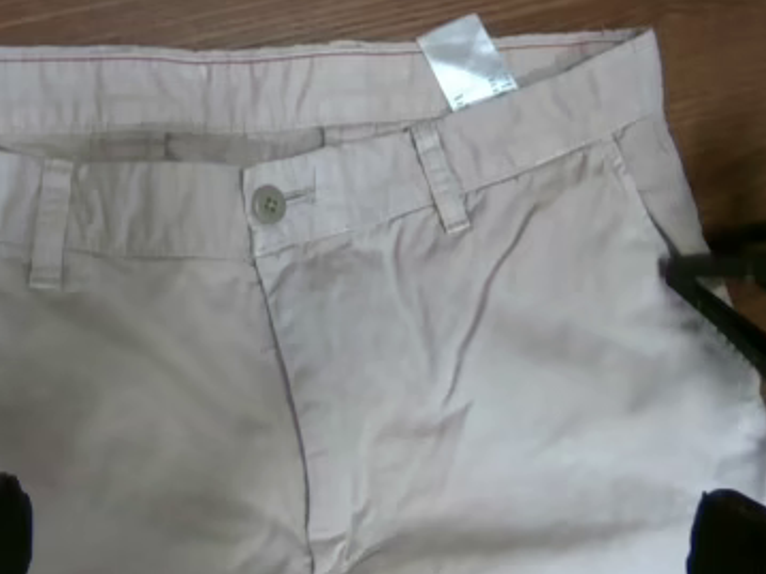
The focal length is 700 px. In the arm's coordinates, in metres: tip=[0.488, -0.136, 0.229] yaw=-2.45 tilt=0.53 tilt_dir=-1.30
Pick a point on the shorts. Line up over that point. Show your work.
Shorts: at (242, 295)
Going straight down, the gripper lands at: (243, 352)
Gap right in the picture ≈ -0.001 m
Gap up in the picture ≈ 0.027 m
Picture right, in the arm's axes = (cos(yaw), sin(yaw)) = (cos(-2.45), sin(-2.45)) = (-0.770, -0.638)
Picture up, in the arm's axes = (-sin(yaw), cos(yaw)) = (0.638, -0.770)
Move = gap right · picture right + gap up · picture up = -0.001 · (-0.770, -0.638) + 0.027 · (0.638, -0.770) = (0.018, -0.020) m
Target = tip + move = (0.488, -0.136) + (0.018, -0.020) = (0.506, -0.156) m
Distance to move = √(0.018² + (-0.020)²) = 0.027 m
Lined up before the move (within 0.02 m)? 0.027 ≥ 0.02, so no
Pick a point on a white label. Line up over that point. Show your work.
White label: at (474, 75)
Going straight down, the gripper lands at: (243, 352)
Gap right in the picture ≈ 0.112 m
Gap up in the picture ≈ 0.138 m
Picture right, in the arm's axes = (cos(yaw), sin(yaw)) = (cos(-2.45), sin(-2.45)) = (-0.770, -0.638)
Picture up, in the arm's axes = (-sin(yaw), cos(yaw)) = (0.638, -0.770)
Move = gap right · picture right + gap up · picture up = 0.112 · (-0.770, -0.638) + 0.138 · (0.638, -0.770) = (0.002, -0.178) m
Target = tip + move = (0.488, -0.136) + (0.002, -0.178) = (0.490, -0.314) m
Distance to move = √(0.002² + (-0.178)²) = 0.178 m
Lined up before the move (within 0.02 m)? 0.178 ≥ 0.02, so no
